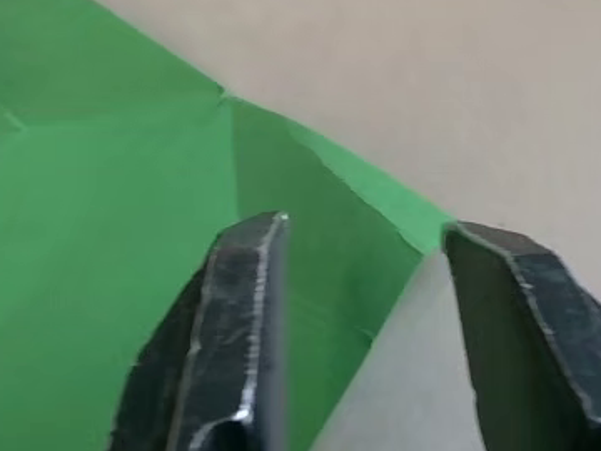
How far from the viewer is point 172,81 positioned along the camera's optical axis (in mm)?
165

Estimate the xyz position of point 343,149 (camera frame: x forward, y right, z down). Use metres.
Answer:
(0.142, 0.009, -0.017)

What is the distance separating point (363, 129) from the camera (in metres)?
0.141

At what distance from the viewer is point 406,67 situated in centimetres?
14.5

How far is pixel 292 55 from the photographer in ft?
0.509

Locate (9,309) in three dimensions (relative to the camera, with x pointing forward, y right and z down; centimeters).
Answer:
(14.3, -6.2, 1.8)

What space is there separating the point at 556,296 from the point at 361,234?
63 millimetres

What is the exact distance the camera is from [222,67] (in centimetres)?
16.1

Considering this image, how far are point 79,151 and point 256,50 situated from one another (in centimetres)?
5.0

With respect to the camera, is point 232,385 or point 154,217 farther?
point 154,217

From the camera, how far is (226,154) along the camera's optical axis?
0.152m

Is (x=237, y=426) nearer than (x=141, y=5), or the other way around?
(x=237, y=426)

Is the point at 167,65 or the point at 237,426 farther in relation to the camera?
the point at 167,65

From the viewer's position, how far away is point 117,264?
0.470 ft

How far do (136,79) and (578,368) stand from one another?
136 millimetres

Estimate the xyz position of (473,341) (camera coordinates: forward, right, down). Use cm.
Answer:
(8.5, 2.2, 1.5)

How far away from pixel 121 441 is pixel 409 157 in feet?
0.285

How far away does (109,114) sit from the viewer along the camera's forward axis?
0.164m

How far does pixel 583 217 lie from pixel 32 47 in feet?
0.484

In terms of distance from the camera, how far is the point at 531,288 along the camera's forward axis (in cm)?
7.3
